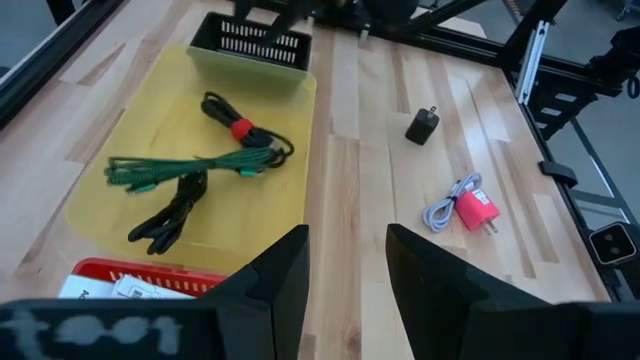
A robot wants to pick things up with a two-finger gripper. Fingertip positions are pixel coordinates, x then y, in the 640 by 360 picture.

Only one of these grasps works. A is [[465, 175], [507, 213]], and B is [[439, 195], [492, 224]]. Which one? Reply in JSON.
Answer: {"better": "B", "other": "off_balance"}

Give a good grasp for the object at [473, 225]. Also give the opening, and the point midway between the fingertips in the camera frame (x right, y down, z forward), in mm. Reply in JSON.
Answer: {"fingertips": [[444, 185], [488, 234]], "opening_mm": 81, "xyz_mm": [184, 33, 415]}

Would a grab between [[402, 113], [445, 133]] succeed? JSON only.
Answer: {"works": true}

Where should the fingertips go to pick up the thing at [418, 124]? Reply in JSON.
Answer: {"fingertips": [[400, 110], [448, 137]]}

